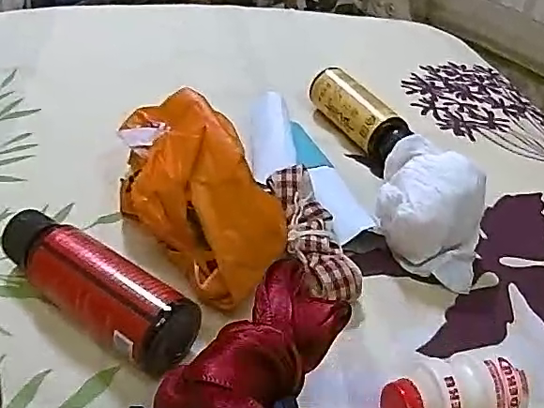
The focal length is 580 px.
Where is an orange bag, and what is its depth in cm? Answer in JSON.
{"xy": [189, 187], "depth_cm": 16.8}
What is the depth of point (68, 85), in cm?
28.6
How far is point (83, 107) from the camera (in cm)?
27.1
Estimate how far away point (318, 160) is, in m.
0.234
